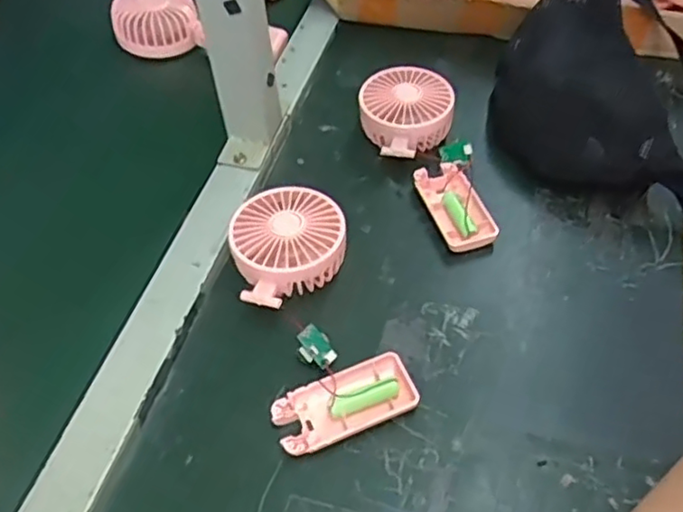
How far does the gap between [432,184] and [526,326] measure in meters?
0.161

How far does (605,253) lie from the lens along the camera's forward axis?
50.9 cm

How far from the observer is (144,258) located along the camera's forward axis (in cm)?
55.5

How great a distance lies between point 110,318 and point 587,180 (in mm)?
427

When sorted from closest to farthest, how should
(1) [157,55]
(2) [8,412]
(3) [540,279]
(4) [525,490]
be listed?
(4) [525,490]
(3) [540,279]
(2) [8,412]
(1) [157,55]

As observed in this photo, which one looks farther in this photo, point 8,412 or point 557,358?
point 8,412

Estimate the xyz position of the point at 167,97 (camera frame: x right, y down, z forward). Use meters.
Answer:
(-0.160, -0.147, 0.619)

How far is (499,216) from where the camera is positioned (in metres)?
0.548

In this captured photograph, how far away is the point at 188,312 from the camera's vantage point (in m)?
0.499

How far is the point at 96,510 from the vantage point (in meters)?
0.410

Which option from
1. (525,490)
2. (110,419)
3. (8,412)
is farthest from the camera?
(8,412)

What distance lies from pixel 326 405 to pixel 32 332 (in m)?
0.275

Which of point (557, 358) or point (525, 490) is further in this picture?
point (557, 358)

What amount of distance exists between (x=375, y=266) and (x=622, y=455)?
0.237 metres

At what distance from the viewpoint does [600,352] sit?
46.1cm

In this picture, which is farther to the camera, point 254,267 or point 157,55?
point 157,55

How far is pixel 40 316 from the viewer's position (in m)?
0.559

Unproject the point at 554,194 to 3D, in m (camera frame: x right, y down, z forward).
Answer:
(0.195, -0.056, 0.564)

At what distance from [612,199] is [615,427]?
0.704 feet

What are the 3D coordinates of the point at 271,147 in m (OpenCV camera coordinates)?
(-0.064, -0.102, 0.612)

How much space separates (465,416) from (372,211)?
0.210 meters

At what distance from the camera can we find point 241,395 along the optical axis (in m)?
0.459

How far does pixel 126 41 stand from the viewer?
2.371 feet
